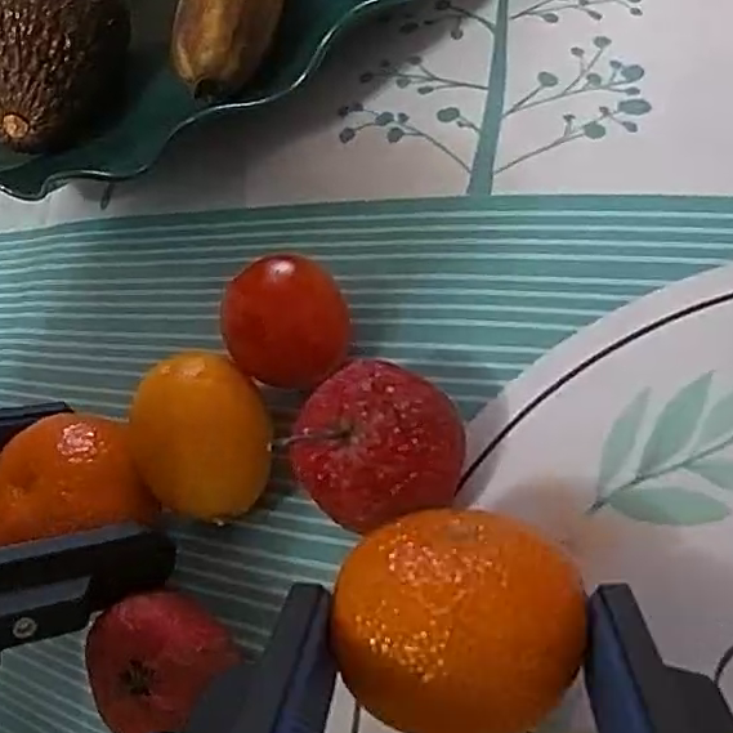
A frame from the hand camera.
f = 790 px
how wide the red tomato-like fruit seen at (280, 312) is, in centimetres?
About 2.8 cm
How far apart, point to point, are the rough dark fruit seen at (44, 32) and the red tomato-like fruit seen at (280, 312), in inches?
About 5.5 in
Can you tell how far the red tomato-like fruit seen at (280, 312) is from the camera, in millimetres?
About 162 mm
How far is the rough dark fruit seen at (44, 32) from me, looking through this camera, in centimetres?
About 20.2 cm
